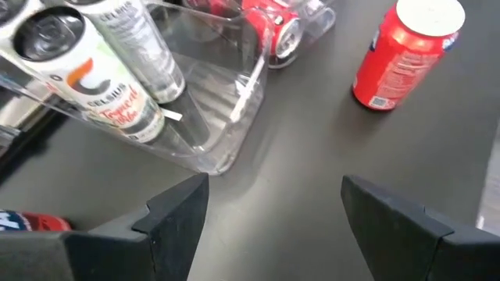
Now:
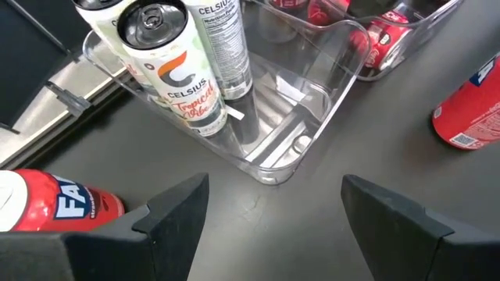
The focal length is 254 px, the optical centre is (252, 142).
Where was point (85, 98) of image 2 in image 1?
[13, 126]
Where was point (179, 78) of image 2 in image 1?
[92, 85]
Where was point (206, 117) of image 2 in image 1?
[139, 122]
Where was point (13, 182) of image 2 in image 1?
out of view
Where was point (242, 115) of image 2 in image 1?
[180, 115]
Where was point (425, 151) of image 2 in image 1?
[351, 119]
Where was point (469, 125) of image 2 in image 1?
[377, 87]
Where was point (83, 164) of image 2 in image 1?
[22, 194]
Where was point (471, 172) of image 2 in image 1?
[392, 129]
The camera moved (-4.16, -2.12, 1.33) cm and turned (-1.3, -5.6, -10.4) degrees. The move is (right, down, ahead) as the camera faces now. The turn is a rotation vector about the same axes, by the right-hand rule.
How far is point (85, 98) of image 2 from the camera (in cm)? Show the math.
Same point in image 1: (13, 126)
Lens distortion: small
Without the rotation = (13, 126) rotated by (1.3, 5.6, 10.4) degrees = (62, 84)
Parallax in x = 62 − 85 = -23 px
Pixels from centre = 62 − 252 = -190 px
Depth = (focal length × move right − pixels from centre × move ahead) ÷ parallax = (254 × (-4.16) − (-190) × 1.33) ÷ (-23) = (-1056.64 − (-252.7)) ÷ (-23) = -803.94 ÷ (-23) = 35.0 cm
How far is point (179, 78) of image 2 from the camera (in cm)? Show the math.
Same point in image 1: (92, 85)
Lens distortion: small
Without the rotation = (92, 85) rotated by (1.3, 5.6, 10.4) degrees = (136, 57)
Parallax in x = 136 − 179 = -43 px
Pixels from centre = 136 − 252 = -116 px
Depth = (focal length × move right − pixels from centre × move ahead) ÷ parallax = (254 × (-4.16) − (-116) × 1.33) ÷ (-43) = (-1056.64 − (-154.28)) ÷ (-43) = -902.36 ÷ (-43) = 21.0 cm
